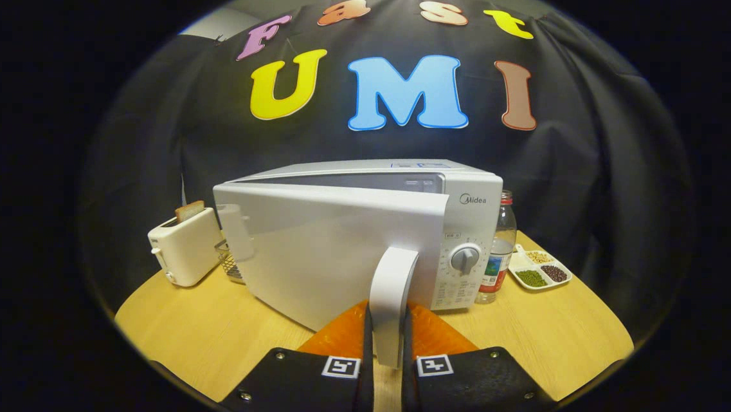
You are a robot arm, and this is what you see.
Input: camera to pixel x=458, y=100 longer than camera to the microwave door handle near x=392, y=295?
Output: yes
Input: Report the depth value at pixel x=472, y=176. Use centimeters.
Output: 20.3 cm
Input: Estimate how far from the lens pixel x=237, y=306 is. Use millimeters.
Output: 312 mm
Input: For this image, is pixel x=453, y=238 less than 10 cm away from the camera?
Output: no
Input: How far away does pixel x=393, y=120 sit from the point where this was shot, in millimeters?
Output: 555 mm
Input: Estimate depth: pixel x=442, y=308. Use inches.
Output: 10.7 in
